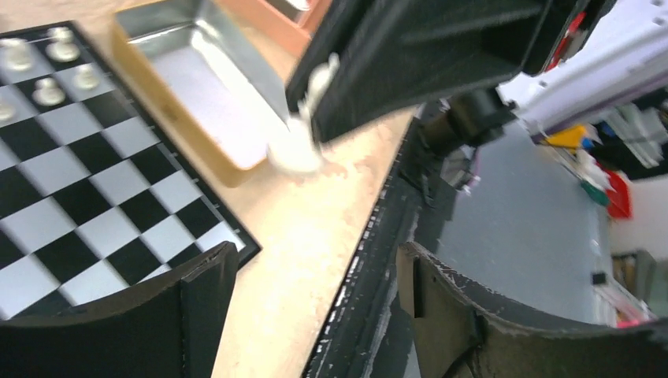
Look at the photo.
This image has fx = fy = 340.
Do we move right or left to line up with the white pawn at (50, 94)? Left
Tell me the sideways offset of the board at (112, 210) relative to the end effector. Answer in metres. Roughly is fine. 0.18 metres to the left
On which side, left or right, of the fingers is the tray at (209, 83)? Left
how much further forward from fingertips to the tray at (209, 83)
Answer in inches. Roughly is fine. Roughly 11 inches
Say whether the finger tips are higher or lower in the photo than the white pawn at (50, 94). Lower
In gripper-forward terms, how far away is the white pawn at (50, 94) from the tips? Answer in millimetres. Roughly 170 millimetres
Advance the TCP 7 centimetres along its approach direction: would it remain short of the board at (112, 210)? Yes
